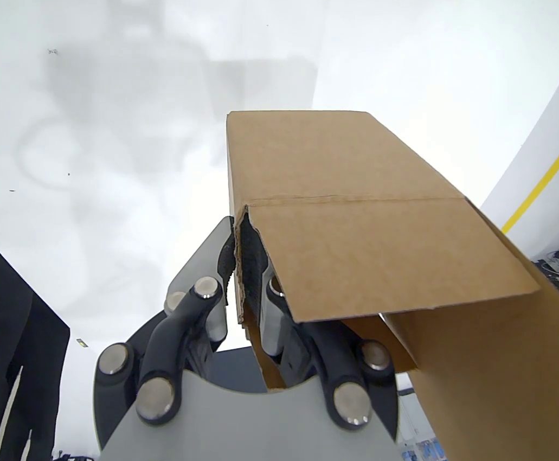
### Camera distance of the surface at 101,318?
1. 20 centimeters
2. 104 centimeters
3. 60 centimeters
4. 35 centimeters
4.

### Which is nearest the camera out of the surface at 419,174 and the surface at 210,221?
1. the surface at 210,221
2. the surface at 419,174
2.

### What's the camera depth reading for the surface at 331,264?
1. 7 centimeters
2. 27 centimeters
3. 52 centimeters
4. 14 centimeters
1.

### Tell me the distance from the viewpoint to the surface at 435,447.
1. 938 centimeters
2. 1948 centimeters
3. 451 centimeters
3.

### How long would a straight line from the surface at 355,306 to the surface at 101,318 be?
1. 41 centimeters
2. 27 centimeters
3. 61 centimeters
1.

